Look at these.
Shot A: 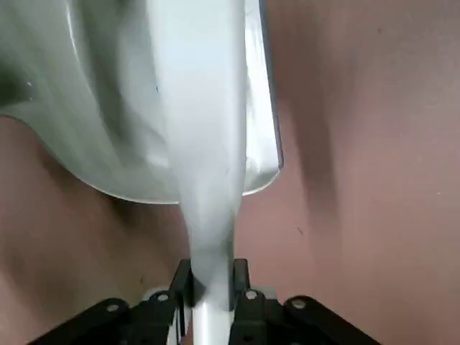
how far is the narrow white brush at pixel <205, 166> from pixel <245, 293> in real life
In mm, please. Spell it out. fifty-four millimetres
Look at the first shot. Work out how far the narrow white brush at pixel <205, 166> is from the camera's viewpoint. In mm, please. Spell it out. one hundred nineteen millimetres
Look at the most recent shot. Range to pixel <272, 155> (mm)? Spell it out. two hundred forty-seven millimetres
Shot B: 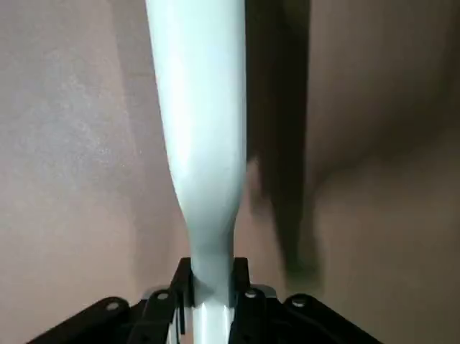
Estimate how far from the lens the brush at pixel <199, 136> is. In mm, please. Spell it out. one hundred nine millimetres
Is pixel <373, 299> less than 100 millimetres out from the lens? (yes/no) no
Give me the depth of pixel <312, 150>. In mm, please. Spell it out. one hundred eighty-three millimetres
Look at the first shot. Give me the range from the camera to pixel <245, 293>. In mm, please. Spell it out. one hundred ten millimetres
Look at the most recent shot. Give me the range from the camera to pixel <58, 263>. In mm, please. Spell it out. two hundred thirty-seven millimetres
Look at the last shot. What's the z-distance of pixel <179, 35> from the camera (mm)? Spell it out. ninety-seven millimetres
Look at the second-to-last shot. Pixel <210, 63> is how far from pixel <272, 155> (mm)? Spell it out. one hundred fifty-two millimetres
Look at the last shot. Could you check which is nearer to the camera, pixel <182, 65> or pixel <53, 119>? pixel <182, 65>
